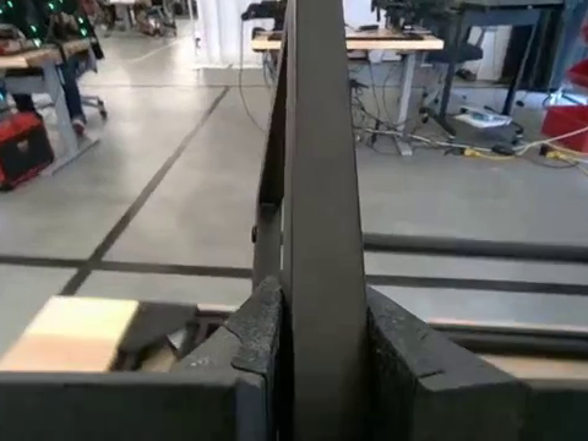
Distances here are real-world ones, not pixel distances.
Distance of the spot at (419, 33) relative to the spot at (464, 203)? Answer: 117 cm
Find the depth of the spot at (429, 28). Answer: 295 cm
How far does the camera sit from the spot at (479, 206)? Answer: 233 cm
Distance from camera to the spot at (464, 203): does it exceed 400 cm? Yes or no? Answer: no
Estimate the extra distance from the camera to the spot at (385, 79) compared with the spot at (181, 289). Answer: 148 cm
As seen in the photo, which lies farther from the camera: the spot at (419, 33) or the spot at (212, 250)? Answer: the spot at (419, 33)
